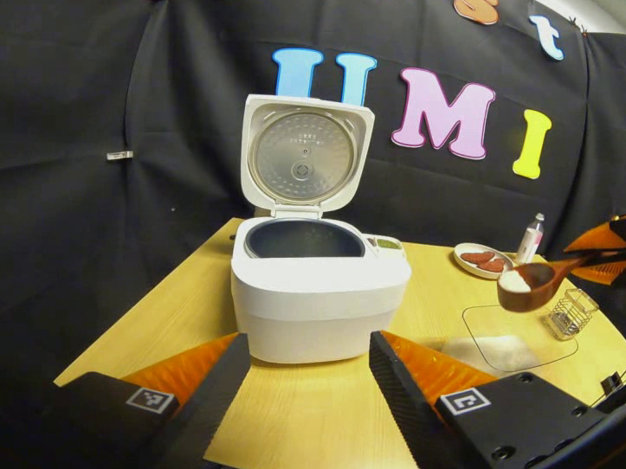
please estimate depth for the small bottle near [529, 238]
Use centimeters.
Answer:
approximately 68.7 centimeters
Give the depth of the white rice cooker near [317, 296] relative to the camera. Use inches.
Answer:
approximately 12.0 inches
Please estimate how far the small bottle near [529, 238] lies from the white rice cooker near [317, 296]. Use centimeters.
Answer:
approximately 78.7 centimeters
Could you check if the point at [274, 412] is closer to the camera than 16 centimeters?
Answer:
no
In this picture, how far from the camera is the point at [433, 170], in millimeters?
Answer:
approximately 839 millimeters
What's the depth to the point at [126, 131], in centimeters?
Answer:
approximately 73.5 centimeters
